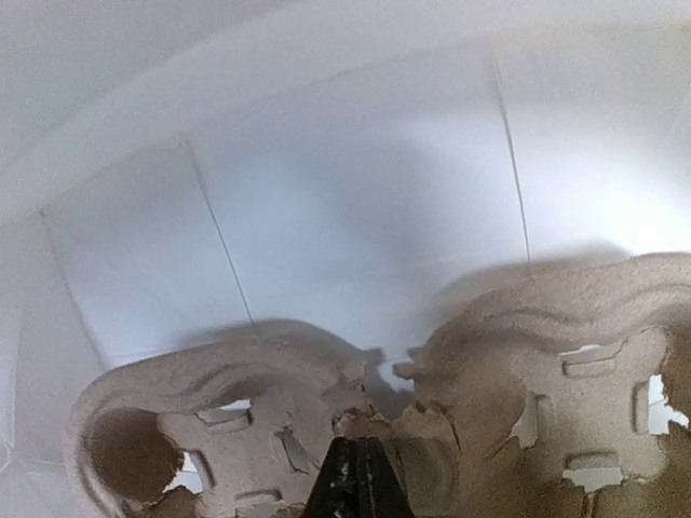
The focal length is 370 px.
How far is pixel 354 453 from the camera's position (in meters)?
0.082

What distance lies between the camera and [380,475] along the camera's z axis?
7.0 centimetres

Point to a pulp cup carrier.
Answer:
[518,378]

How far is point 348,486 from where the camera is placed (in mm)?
70
